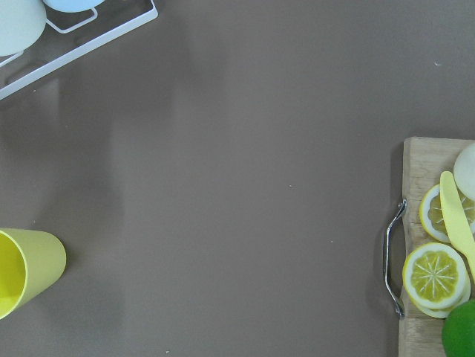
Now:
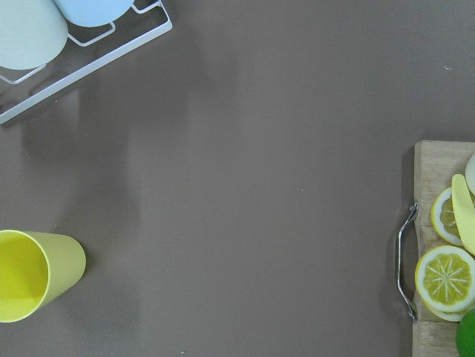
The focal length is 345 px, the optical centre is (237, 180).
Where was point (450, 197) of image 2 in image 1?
[438, 194]
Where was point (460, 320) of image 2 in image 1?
[446, 316]
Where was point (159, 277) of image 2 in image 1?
[143, 274]
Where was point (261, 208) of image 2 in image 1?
[249, 204]
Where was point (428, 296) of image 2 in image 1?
[415, 293]
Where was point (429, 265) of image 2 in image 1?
[417, 262]
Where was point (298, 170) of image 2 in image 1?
[287, 166]
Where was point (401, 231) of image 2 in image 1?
[389, 228]
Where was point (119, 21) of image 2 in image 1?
[101, 7]
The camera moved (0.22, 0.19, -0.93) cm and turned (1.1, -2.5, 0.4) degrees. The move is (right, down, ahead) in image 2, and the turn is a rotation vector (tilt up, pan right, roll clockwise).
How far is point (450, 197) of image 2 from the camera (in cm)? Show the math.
Match in image 1: (438, 194)
Lens distortion: small
Corrected for the turn = (438, 194) rotated by (-1.1, 2.5, -0.4) degrees = (459, 200)
Shift in x = 459 - 450 = 9 px, too small to triangulate
Estimated depth: about 33.1 cm
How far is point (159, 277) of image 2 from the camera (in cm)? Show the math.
Match in image 1: (143, 274)
Lens distortion: small
Corrected for the turn = (143, 274) rotated by (-1.1, 2.5, -0.4) degrees = (159, 281)
Shift in y = 281 - 277 = 4 px, too small to triangulate
Estimated depth: about 36.1 cm
